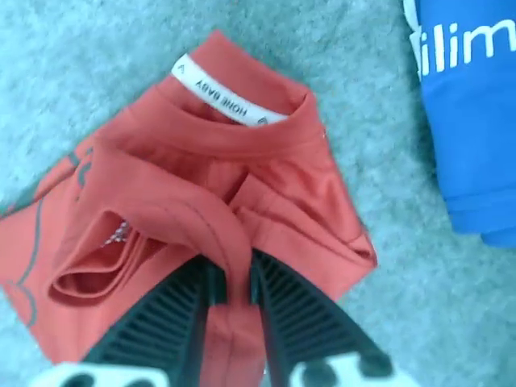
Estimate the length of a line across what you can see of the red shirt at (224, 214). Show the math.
Real size ~ 15.3 cm
Edge pixels: (62, 361), (323, 125)
Size in pixels = sqrt((323 - 62)**2 + (361 - 125)**2) = 352 px
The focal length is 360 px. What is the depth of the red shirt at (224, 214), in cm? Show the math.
Depth = focal length * real size / size in pixels = 360 * 15.3 / 352 = 15.6 cm
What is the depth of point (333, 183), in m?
0.167
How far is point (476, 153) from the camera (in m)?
0.156
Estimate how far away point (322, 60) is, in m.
0.189
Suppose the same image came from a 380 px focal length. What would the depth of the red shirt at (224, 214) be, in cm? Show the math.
Depth = focal length * real size / size in pixels = 380 * 15.3 / 352 = 16.5 cm
